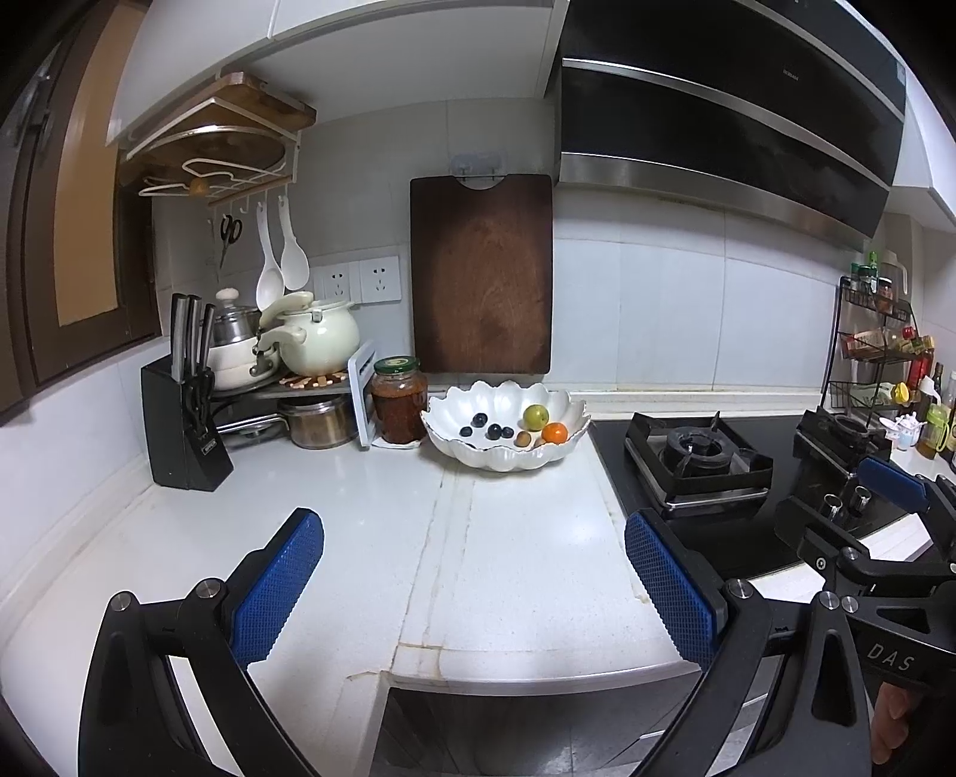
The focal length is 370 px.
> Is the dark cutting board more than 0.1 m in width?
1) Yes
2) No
1
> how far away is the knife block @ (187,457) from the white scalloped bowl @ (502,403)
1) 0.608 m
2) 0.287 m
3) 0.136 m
1
